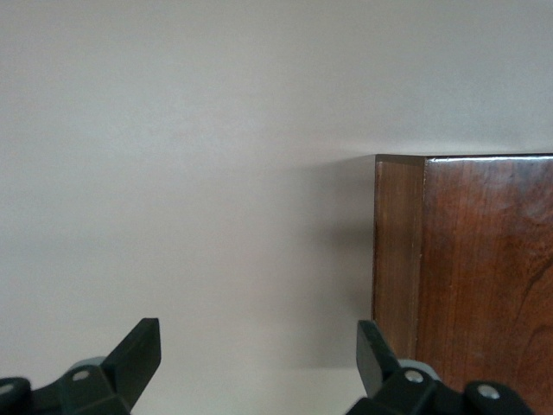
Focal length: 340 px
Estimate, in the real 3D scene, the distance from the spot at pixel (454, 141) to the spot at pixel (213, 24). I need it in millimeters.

About 450 millimeters.

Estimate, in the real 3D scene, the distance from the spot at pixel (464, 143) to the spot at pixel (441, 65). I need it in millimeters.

About 137 millimeters.

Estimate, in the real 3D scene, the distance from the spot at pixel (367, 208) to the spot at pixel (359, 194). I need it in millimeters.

About 30 millimeters.

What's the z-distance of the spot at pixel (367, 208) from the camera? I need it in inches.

The spot at pixel (367, 208) sits about 23.5 inches away.

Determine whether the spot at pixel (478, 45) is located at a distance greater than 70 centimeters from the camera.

no

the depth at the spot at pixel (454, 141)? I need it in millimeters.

It's about 572 millimeters away.

